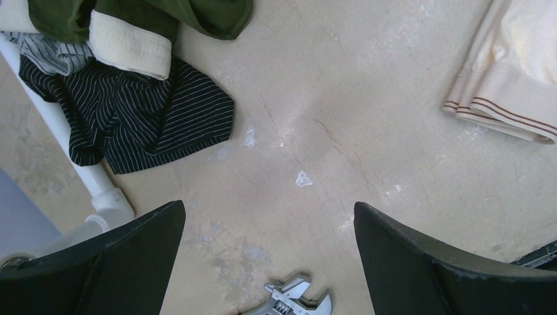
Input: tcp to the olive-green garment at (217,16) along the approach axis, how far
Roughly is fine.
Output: About 17 centimeters.
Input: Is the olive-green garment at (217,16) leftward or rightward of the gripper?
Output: The olive-green garment at (217,16)? left.
